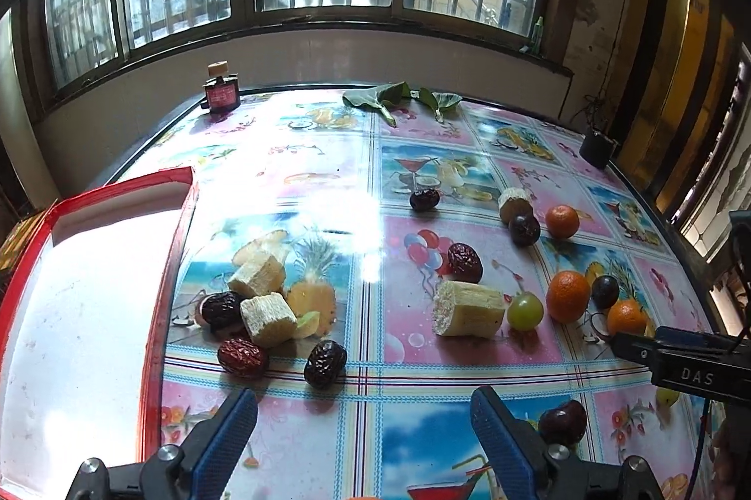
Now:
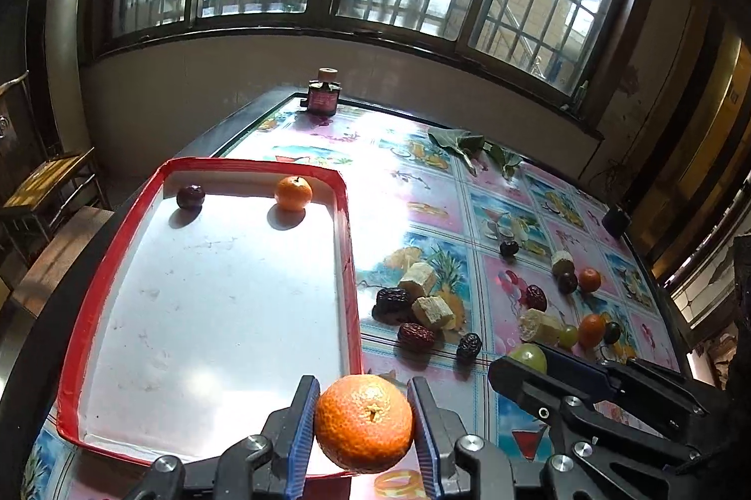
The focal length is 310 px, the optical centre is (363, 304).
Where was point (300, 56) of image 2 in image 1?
[234, 60]
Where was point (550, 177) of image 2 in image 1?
[507, 114]
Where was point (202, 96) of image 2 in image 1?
[151, 123]
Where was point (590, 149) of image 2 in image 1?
[562, 87]
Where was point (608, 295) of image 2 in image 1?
[596, 238]
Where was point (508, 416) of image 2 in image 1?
[401, 465]
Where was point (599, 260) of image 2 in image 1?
[579, 195]
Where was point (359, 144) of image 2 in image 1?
[251, 129]
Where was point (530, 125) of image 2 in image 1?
[491, 74]
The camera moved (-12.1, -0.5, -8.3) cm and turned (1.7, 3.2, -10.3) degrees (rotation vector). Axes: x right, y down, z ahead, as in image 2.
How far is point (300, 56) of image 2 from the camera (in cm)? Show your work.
Same point in image 1: (234, 60)
Lens distortion: too large to triangulate
Depth ≈ 93.3 cm
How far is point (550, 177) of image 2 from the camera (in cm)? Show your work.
Same point in image 1: (507, 114)
Lens distortion: too large to triangulate
Depth ≈ 54.7 cm
